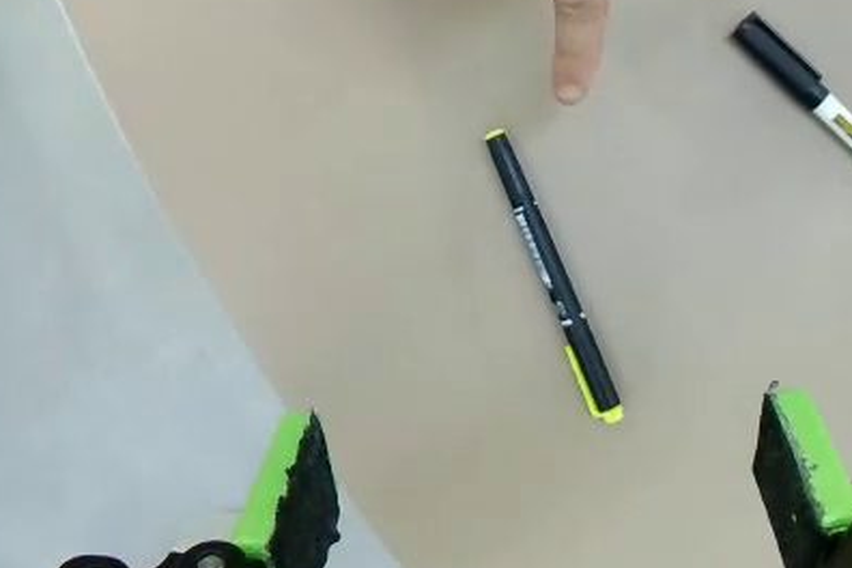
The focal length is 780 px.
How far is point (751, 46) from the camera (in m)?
0.330
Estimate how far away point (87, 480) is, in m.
1.180
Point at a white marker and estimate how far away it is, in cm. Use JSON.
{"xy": [762, 44], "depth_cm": 32.8}
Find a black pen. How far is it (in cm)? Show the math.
Pixel: (586, 358)
Opposite edges: (493, 130), (612, 423)
Span in the image = √((612 - 493)² + (423 - 130)²) = 316 px
True span ≈ 13.5 cm
Distance = focal length · true span / span in the image = 780 · 13.5 / 316 = 33.3 cm
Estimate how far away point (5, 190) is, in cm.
119.5
